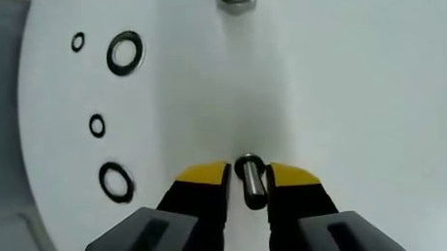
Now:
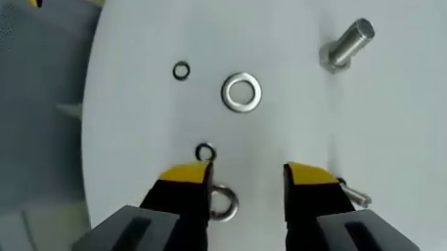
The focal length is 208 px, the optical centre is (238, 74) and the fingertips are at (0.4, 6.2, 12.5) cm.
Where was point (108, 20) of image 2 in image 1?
[35, 13]
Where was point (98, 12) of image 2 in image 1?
[28, 6]
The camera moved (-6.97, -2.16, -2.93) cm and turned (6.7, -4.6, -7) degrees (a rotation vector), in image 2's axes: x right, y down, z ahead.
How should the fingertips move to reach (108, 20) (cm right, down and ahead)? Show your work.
Same point in image 1: (35, 13)
Lens distortion: too large to triangulate
Depth by eye ≈ 21.2 cm
Right of the camera ≈ -16.0 cm
Down from the camera ≈ -6.6 cm
From the fingertips = (right, down, depth) - fingertips = (-16.0, -6.6, 21.2) - (0.4, 6.2, 12.5) = (-16.4, -12.8, 8.7) cm
Is that point where the fingertips would close? no
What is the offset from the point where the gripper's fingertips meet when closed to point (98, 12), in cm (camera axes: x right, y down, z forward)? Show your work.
Same point in image 1: (28, 6)
Lens distortion: too large to triangulate
Depth by eye ≈ 22.1 cm
Right of the camera ≈ -18.7 cm
Down from the camera ≈ -8.3 cm
From the fingertips = (right, down, depth) - fingertips = (-18.7, -8.3, 22.1) - (0.4, 6.2, 12.5) = (-19.1, -14.5, 9.6) cm
Is that point where the fingertips would close? no
